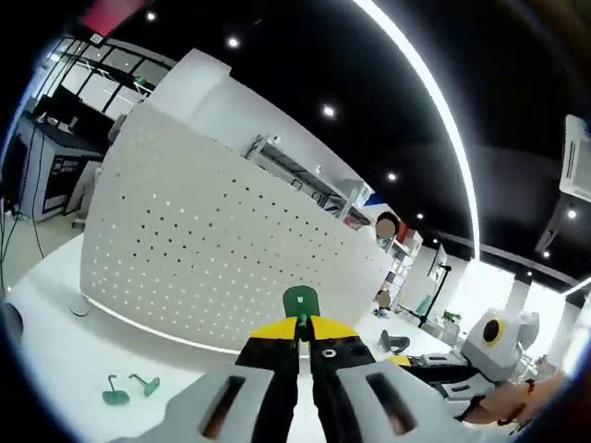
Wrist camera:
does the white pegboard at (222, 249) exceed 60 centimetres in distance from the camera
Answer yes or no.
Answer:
No.
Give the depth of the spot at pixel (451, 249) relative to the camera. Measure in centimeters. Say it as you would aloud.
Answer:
Four hundred thirty-one centimetres.
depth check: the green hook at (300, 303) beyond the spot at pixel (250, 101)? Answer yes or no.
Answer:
No.
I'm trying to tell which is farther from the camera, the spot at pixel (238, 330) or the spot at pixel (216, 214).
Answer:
The spot at pixel (238, 330).
